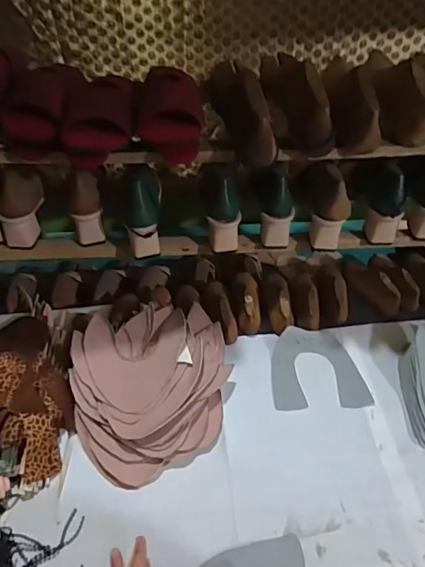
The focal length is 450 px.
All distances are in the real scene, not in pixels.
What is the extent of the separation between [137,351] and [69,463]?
186 millimetres

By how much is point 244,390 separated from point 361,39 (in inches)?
27.69

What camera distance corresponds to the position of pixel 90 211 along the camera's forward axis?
2.466ft

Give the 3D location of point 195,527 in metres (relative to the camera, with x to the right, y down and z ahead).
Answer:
(-0.023, 0.320, 0.591)

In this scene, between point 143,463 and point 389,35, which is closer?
point 143,463

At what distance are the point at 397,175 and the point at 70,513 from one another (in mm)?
697

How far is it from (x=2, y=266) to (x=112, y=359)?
1.891ft

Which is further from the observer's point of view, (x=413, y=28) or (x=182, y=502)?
(x=413, y=28)

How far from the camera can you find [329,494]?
616 millimetres

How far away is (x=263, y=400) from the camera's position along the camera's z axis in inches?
27.97

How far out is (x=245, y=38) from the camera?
855 mm

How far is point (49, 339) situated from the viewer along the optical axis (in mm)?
761

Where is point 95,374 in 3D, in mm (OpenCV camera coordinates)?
(-178, 137, 682)

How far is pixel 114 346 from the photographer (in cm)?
71.2

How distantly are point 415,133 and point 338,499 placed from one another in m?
0.52

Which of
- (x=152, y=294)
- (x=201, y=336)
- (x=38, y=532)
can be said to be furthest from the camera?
(x=152, y=294)

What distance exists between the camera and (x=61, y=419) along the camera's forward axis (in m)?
0.66

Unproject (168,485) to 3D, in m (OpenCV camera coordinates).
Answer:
(-0.061, 0.282, 0.626)

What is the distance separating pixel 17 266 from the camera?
1121 mm

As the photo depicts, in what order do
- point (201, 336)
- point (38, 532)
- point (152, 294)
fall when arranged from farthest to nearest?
point (152, 294) > point (201, 336) > point (38, 532)

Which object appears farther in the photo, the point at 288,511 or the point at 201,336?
the point at 201,336

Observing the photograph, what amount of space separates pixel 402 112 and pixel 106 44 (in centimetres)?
55.4

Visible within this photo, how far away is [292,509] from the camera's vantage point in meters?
0.60
